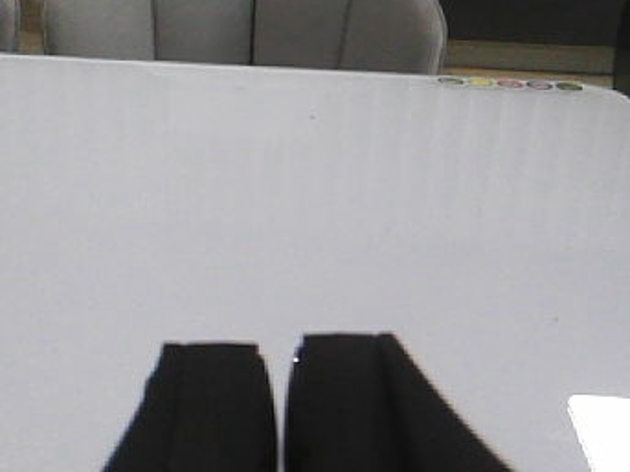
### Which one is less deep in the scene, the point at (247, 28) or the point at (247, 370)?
the point at (247, 370)

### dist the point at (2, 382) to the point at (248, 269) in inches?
6.3 inches

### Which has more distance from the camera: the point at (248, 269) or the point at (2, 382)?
the point at (248, 269)

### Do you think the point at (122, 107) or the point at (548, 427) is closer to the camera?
the point at (548, 427)

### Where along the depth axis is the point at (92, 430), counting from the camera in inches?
15.6 inches

